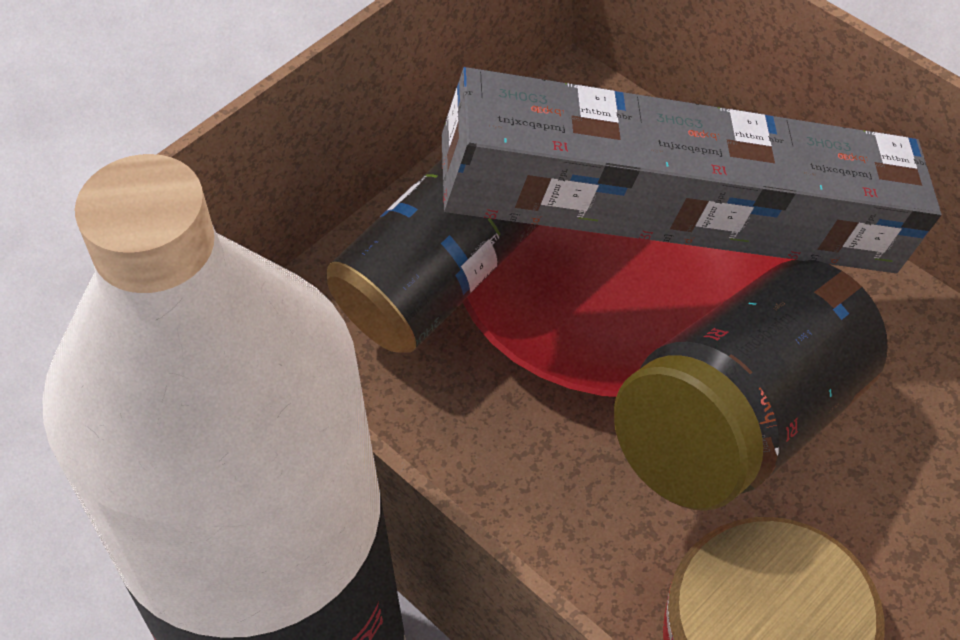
Checking: how far is the box at pixel [683, 173] from the jar at pixel [750, 384] in mm? Just the number.
88
the depth at the bottle at pixel [216, 426] in mm? Just the number.
365
closer to camera: the jar at pixel [750, 384] or point [146, 301]?
point [146, 301]
Between the bottle at pixel [216, 426] and point [535, 242], how far is it in mm? Just the number.
364
Tell me if the box at pixel [683, 173] is nearer to the camera than 400 millimeters.
no
Quick one: depth of point [492, 57] in mm? Just the number.
743
What's the range from the camera to point [385, 78] in mm? Just the number.
682
